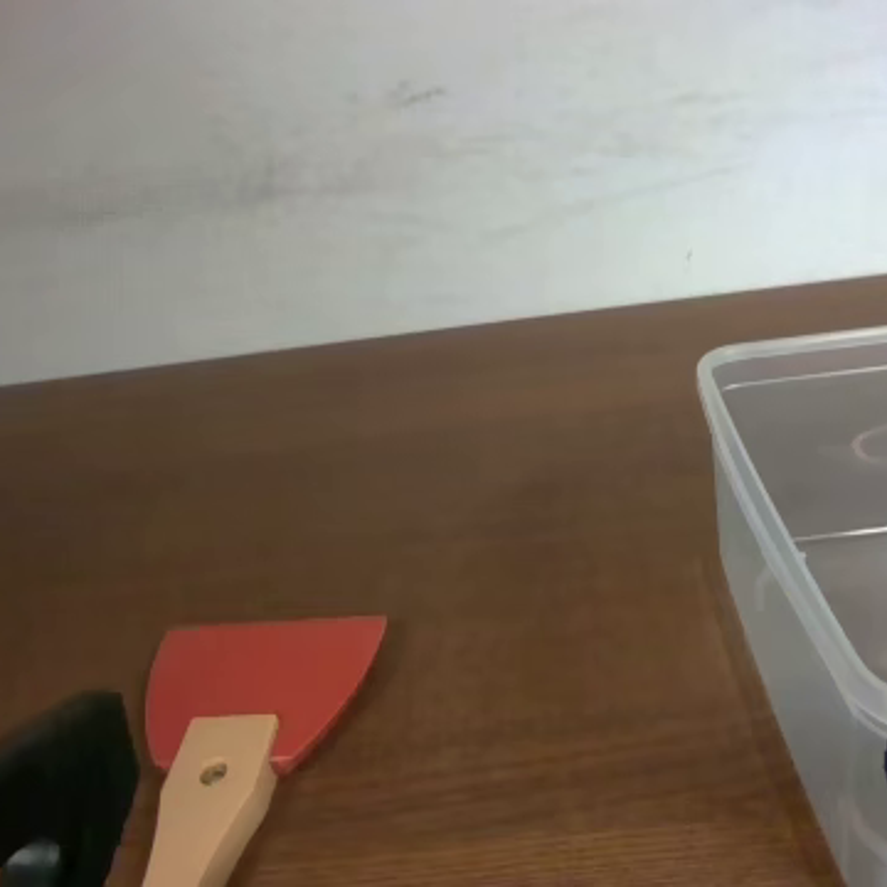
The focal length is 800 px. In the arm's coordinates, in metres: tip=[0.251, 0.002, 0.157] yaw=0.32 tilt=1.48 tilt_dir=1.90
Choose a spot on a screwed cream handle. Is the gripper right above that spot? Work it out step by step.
Screwed cream handle: pixel (222, 777)
Spot straight below the gripper: below the image
Offset right in the image ≈ -0.120 m
Offset up in the image ≈ 0.112 m
Image right, in the arm's axes = (cos(yaw), sin(yaw)) = (cos(0.32), sin(0.32)) = (0.949, 0.315)
Image up, in the arm's axes = (-sin(yaw), cos(yaw)) = (-0.315, 0.949)
Move = offset right * image right + offset up * image up = -0.120 * (0.949, 0.315) + 0.112 * (-0.315, 0.949) = (-0.149, 0.068) m
Target = tip + move = (0.251, 0.002) + (-0.149, 0.068) = (0.102, 0.070) m
Distance to move = sqrt((-0.149)^2 + 0.068^2) = 0.164 m
Lined up (within 0.02 m)? 0.164 >= 0.02, so no
